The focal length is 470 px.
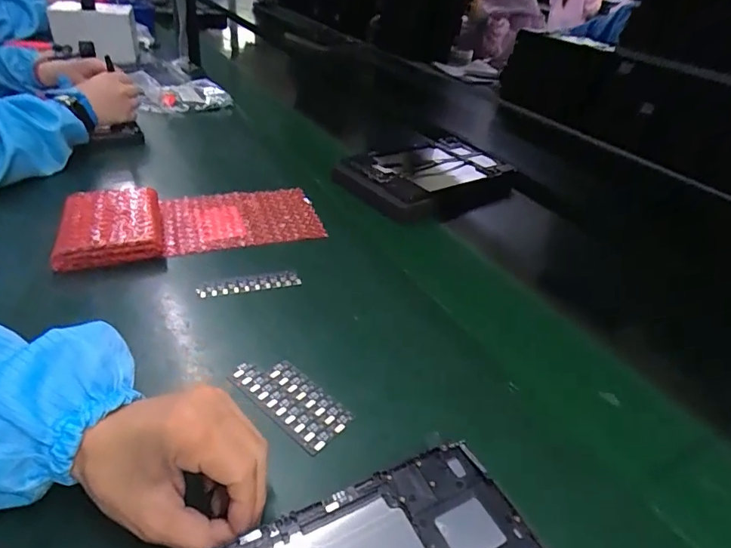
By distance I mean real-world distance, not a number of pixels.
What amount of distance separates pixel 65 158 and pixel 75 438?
488 mm

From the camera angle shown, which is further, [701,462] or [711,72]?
[711,72]

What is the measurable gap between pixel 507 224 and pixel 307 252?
0.382 m

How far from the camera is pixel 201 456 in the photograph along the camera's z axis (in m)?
0.235

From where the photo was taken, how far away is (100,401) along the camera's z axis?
0.270m

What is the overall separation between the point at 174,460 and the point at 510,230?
65.2 centimetres

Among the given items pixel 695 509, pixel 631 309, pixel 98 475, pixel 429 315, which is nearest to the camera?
pixel 98 475

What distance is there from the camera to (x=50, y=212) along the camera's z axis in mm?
626

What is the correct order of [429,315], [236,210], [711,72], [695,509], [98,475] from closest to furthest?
[98,475] < [695,509] < [429,315] < [236,210] < [711,72]

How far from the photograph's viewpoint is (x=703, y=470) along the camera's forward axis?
1.161 feet

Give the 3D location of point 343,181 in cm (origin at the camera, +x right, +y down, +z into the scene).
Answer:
(-3.2, -13.3, 67.7)

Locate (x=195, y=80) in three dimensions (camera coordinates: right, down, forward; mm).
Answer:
(-339, -387, 943)

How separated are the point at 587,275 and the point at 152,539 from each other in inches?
32.14

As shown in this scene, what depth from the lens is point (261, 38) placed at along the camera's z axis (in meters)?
1.690

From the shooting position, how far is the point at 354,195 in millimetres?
670

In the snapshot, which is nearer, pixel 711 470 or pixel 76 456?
pixel 76 456

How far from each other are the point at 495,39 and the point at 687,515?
6.952ft

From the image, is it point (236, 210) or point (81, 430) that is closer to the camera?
point (81, 430)

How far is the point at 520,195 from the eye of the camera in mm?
758

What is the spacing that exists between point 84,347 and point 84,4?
3.336ft

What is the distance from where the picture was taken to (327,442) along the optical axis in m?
0.329

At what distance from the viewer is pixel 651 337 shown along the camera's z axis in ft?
3.241

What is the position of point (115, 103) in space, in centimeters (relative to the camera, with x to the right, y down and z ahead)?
(-37.5, -25.6, 70.6)
